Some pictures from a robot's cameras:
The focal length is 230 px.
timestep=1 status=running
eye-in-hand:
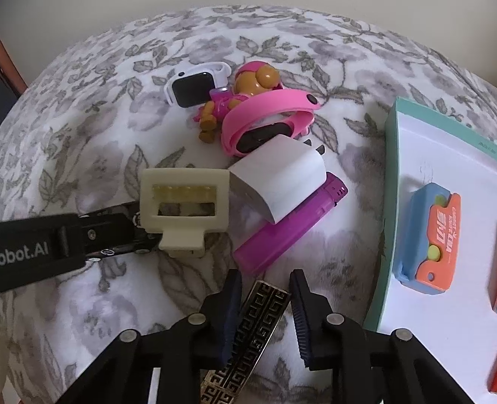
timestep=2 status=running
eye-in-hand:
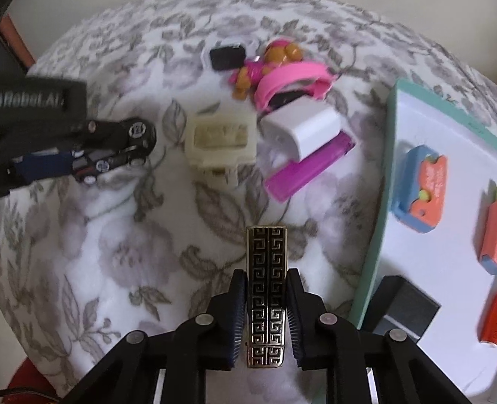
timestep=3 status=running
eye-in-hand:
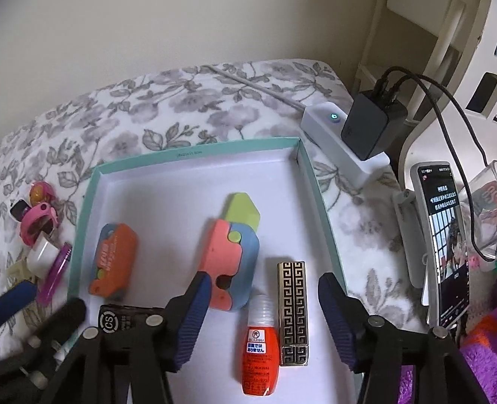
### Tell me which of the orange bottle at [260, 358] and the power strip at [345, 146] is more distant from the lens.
Comparing the power strip at [345, 146] and the orange bottle at [260, 358], the more distant object is the power strip.

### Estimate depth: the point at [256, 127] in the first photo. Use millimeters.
As far as I can tell, the point at [256, 127] in the first photo is 168 millimetres from the camera.

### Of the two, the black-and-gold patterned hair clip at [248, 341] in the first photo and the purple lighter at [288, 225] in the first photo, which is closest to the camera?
Weighing the black-and-gold patterned hair clip at [248, 341] in the first photo against the purple lighter at [288, 225] in the first photo for camera distance, the nearer is the black-and-gold patterned hair clip.

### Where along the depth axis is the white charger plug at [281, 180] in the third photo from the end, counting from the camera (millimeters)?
Seen from the camera, the white charger plug at [281, 180] in the third photo from the end lies at a depth of 113 millimetres.

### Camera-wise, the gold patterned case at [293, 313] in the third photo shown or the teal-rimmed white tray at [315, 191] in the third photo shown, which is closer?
Out of the gold patterned case at [293, 313] in the third photo shown and the teal-rimmed white tray at [315, 191] in the third photo shown, closest to the camera is the gold patterned case.

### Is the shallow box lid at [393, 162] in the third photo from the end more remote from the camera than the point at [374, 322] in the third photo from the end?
Yes

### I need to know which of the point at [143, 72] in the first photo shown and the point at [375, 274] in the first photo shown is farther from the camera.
Of the point at [143, 72] in the first photo shown and the point at [375, 274] in the first photo shown, the more remote from the camera is the point at [143, 72] in the first photo shown.

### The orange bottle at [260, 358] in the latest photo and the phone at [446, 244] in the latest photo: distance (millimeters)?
A straight line from the orange bottle at [260, 358] in the latest photo to the phone at [446, 244] in the latest photo would be 181 millimetres long.

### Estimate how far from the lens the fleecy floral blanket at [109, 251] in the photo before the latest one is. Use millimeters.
The distance from the camera to the fleecy floral blanket at [109, 251] in the photo before the latest one is 157 millimetres.

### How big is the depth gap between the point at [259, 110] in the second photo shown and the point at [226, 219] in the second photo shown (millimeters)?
The distance from the camera to the point at [259, 110] in the second photo shown minus the distance to the point at [226, 219] in the second photo shown comes out to 29 millimetres.

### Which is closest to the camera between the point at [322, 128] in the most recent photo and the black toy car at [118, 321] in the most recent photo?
Between the point at [322, 128] in the most recent photo and the black toy car at [118, 321] in the most recent photo, the lens is nearest to the black toy car at [118, 321] in the most recent photo.

